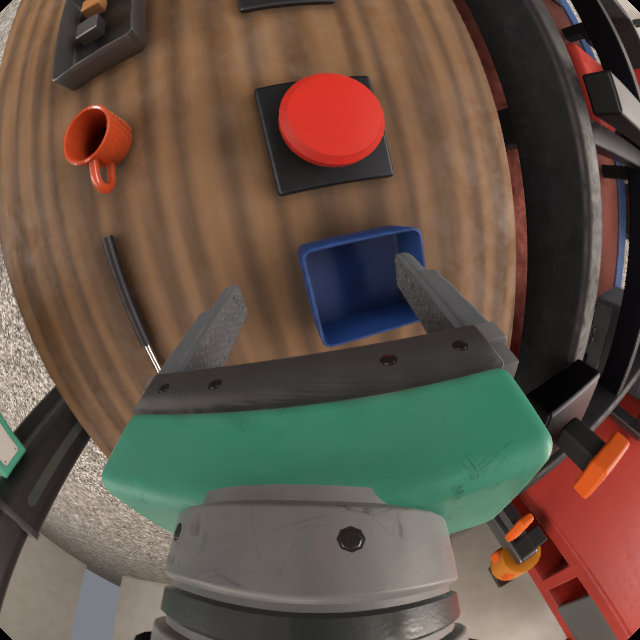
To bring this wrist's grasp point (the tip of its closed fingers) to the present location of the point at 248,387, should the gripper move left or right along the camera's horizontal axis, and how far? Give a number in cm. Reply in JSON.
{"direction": "left", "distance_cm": 1.8}

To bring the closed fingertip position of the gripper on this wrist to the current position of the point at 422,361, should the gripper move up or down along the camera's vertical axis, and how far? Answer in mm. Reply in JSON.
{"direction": "down", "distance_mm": 36}

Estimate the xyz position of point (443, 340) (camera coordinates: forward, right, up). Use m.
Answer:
(0.070, 0.035, -0.006)

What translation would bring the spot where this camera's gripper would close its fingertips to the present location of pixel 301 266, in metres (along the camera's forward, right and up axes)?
(0.080, -0.017, 0.028)

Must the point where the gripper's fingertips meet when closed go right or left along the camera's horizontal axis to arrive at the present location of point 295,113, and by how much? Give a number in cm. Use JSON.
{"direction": "left", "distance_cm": 2.0}

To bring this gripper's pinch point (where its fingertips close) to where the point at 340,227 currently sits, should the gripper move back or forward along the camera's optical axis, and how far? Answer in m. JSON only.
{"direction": "forward", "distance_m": 0.099}

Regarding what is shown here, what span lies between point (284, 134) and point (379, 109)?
0.306ft

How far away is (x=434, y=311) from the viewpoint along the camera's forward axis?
0.368 ft

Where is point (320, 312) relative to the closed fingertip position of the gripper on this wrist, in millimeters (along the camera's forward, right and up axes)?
(129, 2, -16)

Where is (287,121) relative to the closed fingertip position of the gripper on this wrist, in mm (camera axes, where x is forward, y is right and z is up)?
(2, -27, 147)

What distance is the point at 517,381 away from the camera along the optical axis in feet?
2.063

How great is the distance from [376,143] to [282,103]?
0.094 meters

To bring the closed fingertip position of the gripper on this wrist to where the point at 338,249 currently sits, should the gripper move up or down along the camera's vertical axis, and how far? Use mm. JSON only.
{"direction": "up", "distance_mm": 53}

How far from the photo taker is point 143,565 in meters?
2.170

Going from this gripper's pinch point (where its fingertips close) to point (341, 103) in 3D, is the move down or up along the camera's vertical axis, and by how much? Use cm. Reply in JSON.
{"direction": "up", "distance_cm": 16.8}

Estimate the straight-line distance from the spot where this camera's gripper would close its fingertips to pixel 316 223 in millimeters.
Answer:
123

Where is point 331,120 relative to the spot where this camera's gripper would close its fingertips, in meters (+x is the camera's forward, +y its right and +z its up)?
(0.005, 0.012, 0.150)

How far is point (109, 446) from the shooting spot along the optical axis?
1.119ft

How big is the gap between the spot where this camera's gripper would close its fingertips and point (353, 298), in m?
0.136

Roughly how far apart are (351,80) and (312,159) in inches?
3.64
